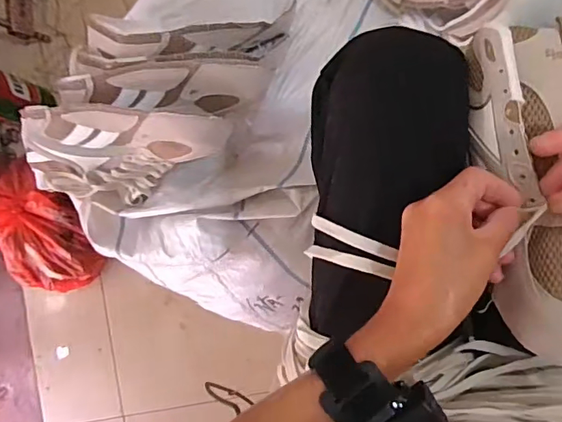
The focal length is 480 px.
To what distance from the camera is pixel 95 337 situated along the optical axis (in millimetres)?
830

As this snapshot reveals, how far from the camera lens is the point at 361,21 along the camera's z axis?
0.695m

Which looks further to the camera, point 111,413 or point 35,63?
point 35,63

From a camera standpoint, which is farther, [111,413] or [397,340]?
[111,413]

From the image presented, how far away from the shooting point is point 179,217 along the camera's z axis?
64.2 cm

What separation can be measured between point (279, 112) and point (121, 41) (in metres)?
0.207

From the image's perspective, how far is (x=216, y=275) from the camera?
2.156ft

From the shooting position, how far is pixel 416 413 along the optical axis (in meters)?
0.266

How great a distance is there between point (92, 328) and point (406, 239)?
0.685 meters

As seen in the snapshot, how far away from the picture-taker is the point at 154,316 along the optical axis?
31.42 inches

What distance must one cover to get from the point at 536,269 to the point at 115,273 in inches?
26.36

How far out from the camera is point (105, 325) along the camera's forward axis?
827 mm

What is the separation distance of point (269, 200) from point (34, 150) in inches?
10.71

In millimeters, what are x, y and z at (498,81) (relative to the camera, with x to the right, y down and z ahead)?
(141, -83, 299)

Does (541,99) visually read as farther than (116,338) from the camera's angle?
No

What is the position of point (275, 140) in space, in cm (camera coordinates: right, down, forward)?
(-0.3, -9.4, 67.6)

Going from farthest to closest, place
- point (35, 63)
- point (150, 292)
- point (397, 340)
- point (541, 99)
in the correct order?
point (35, 63)
point (150, 292)
point (541, 99)
point (397, 340)

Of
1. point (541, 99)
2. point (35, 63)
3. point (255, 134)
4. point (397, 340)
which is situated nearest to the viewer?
point (397, 340)

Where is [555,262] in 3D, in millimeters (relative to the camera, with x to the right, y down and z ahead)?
(173, 32, 278)

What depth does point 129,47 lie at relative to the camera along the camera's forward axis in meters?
0.573

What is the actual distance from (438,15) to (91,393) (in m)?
0.785

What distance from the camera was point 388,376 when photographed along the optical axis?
25.1cm

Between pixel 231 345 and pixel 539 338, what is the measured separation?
22.45 inches
